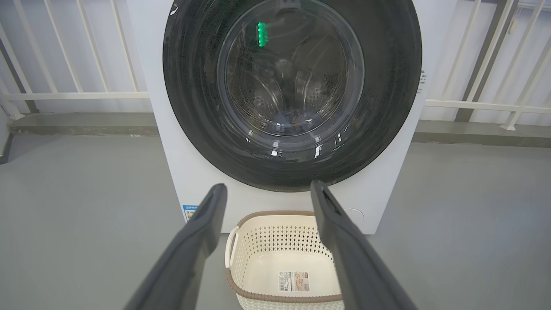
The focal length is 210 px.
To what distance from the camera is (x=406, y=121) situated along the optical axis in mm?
451

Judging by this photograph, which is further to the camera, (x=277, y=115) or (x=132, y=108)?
(x=132, y=108)

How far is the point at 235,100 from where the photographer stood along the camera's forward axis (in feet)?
1.50

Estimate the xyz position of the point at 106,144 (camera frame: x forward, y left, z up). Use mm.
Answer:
(1175, 956, 37)

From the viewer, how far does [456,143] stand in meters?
1.23

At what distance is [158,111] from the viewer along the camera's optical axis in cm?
44.7

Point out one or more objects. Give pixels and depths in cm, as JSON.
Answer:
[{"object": "drum", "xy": [292, 119], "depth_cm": 48.1}]

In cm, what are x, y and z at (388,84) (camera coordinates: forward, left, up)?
(37.9, -20.9, 12.1)

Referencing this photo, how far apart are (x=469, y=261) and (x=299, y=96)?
660 mm

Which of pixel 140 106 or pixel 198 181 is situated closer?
pixel 198 181

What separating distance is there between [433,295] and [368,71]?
545 millimetres

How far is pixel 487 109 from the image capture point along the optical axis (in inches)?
47.79

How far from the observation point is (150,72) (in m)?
0.41

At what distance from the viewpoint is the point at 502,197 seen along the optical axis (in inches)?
31.17

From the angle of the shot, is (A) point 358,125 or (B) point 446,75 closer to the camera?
(A) point 358,125

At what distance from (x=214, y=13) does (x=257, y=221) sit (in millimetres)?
472

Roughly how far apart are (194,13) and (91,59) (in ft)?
3.86

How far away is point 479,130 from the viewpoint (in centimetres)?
124.0
